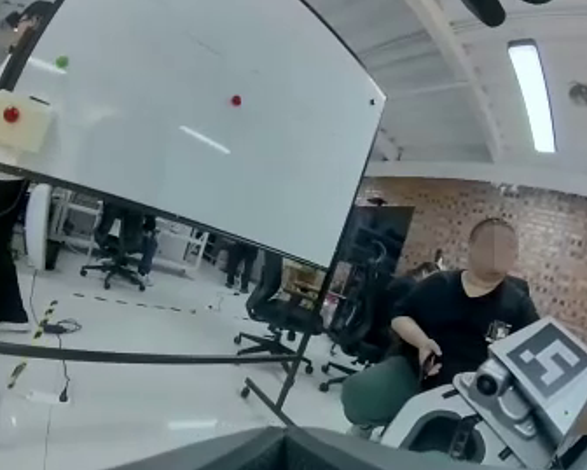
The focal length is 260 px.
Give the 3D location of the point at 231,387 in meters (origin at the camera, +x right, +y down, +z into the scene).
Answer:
(-0.449, 1.074, 1.642)

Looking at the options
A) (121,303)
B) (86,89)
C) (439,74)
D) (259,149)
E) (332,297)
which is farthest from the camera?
(332,297)

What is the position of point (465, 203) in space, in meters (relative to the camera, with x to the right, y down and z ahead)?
(2.672, -0.578, 3.790)

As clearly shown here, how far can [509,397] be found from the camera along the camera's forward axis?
0.485ft

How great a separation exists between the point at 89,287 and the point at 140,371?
62.00 inches

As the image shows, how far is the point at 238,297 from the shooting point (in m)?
4.427

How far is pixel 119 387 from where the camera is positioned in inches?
45.84

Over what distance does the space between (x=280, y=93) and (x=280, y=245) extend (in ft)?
2.091

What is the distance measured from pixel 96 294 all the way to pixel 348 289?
3231mm

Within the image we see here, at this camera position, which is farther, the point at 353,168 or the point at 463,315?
the point at 353,168

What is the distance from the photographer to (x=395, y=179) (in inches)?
192.08

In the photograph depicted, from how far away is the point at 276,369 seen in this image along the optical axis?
87.82 inches

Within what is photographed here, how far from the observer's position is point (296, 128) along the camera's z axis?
1.133 m

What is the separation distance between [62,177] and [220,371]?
1.729m

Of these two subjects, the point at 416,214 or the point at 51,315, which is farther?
the point at 416,214

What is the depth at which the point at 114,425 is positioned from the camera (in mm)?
879

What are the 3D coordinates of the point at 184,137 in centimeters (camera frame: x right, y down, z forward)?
(-35.3, -33.2, 83.5)

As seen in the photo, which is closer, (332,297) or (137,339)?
(137,339)

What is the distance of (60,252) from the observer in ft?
10.099

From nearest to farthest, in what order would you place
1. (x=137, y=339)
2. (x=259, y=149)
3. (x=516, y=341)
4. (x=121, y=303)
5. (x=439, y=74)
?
(x=516, y=341), (x=259, y=149), (x=137, y=339), (x=121, y=303), (x=439, y=74)

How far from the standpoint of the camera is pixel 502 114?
2.992m

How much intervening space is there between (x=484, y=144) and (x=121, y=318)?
539.8 cm

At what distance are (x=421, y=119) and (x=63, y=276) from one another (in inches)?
210.15
